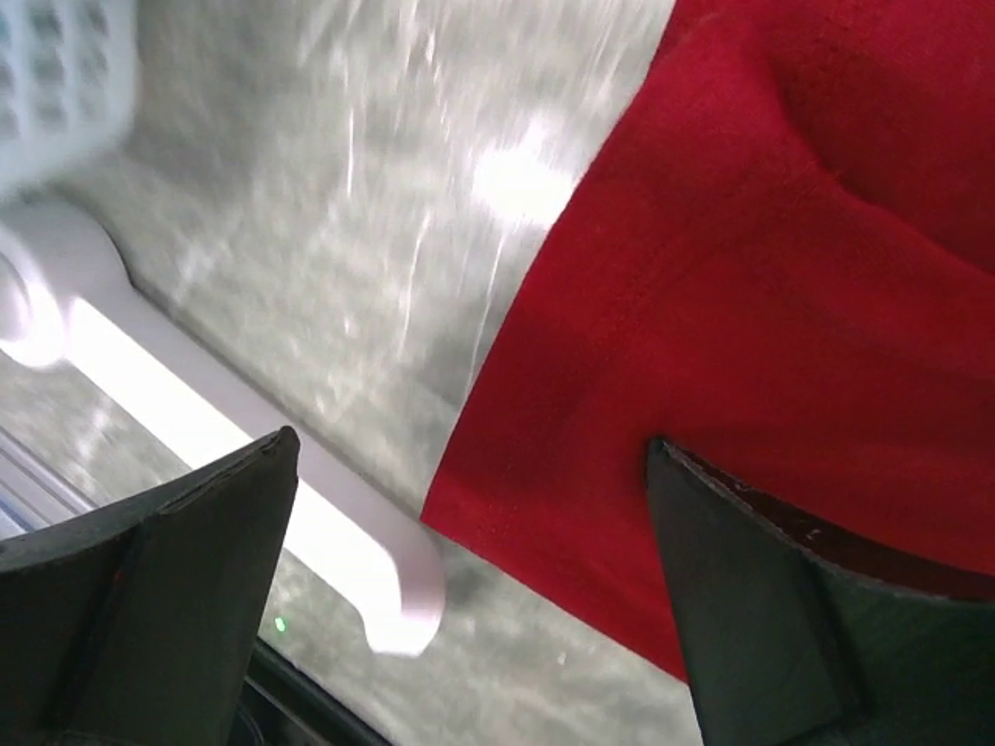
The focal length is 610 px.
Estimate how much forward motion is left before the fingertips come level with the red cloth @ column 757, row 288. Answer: 1.0 cm
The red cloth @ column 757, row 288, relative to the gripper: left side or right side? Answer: right
